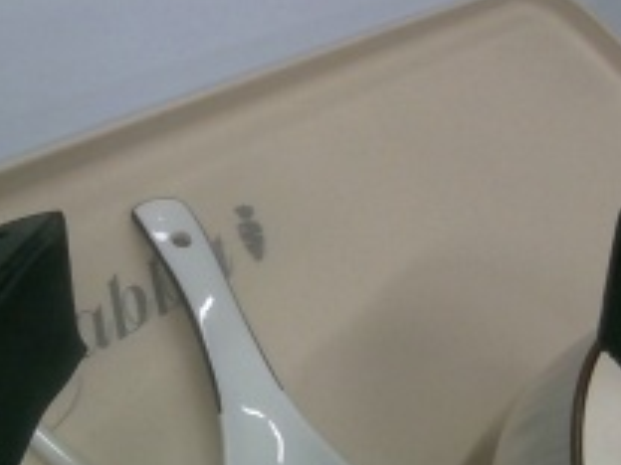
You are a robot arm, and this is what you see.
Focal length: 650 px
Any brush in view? no
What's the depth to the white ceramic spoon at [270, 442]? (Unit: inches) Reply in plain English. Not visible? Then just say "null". Seen from the camera, the white ceramic spoon at [270, 442] lies at a depth of 6.7 in.
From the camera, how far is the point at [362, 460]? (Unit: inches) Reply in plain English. The distance between the lens and the point at [362, 460] is 7.4 in.
